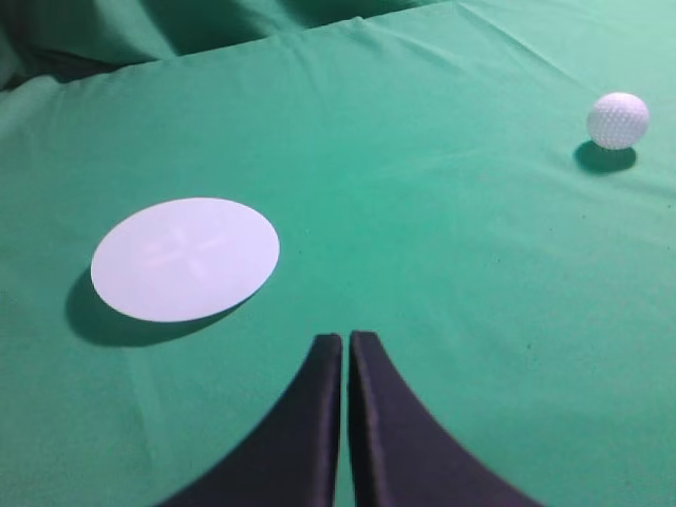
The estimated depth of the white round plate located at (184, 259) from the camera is 34 cm.
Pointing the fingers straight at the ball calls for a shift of 19 cm to the right and 2 cm up.
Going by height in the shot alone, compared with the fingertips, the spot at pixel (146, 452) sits lower.
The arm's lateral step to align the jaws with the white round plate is 10 cm to the left.
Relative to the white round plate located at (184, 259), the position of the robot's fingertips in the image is lower.
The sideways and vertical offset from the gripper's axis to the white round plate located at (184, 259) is 10 cm to the left and 6 cm down.
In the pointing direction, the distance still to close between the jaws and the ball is 27 cm.
